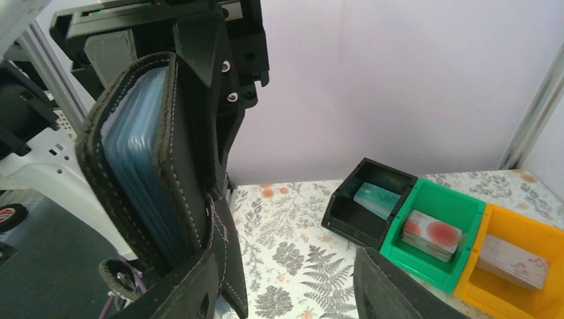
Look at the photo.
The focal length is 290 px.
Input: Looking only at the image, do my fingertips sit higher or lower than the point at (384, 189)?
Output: lower
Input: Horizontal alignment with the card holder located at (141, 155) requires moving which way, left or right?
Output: left
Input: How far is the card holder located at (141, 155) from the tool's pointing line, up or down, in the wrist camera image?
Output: 0.042 metres up
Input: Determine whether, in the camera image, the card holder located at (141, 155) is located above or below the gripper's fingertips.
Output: above
